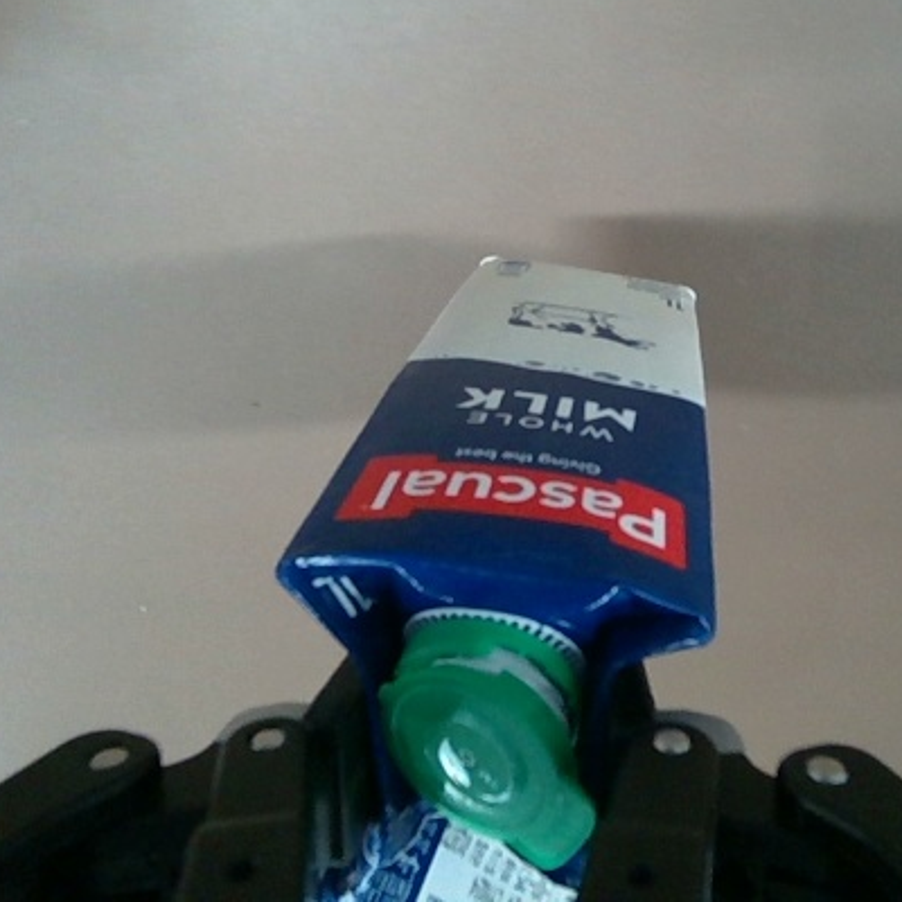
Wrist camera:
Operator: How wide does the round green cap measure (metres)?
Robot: 0.027 m
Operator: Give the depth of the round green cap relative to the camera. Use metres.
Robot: 0.119 m
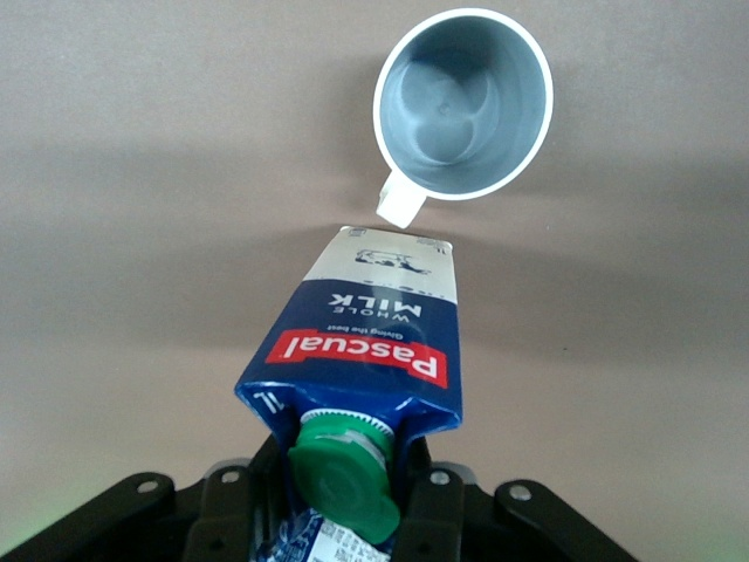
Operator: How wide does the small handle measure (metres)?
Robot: 0.022 m
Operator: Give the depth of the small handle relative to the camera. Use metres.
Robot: 0.232 m
